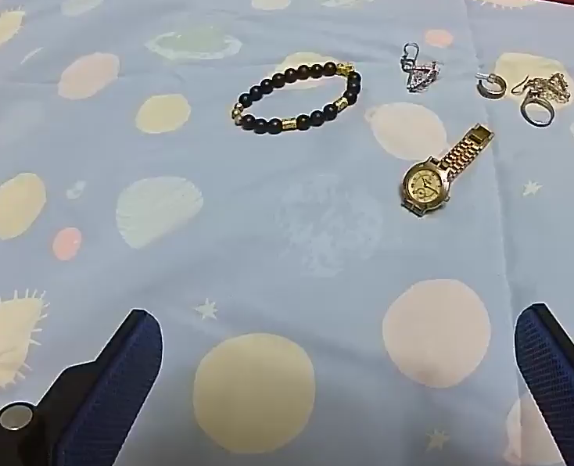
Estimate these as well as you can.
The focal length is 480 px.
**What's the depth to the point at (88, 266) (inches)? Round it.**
9 in.

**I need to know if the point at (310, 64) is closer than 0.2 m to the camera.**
No.

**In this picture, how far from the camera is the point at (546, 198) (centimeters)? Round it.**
22 cm.

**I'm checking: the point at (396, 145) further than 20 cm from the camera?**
Yes.

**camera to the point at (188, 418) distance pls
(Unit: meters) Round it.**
0.19 m.

